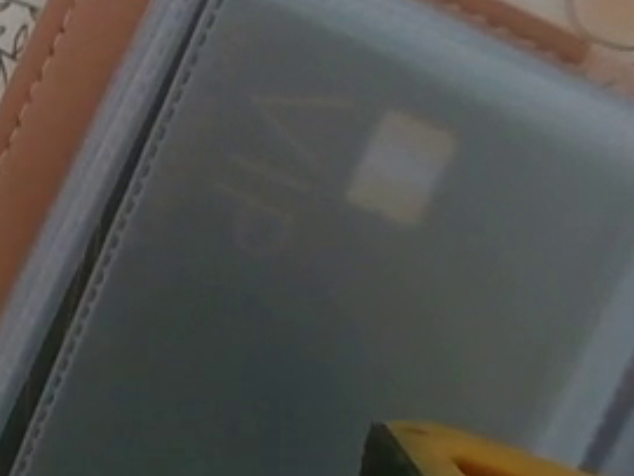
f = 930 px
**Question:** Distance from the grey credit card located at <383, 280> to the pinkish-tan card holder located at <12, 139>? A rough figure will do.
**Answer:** Approx. 5 centimeters.

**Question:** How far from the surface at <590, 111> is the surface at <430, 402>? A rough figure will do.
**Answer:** Approx. 4 centimeters.

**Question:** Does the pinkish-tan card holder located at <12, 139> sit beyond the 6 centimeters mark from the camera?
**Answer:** Yes.

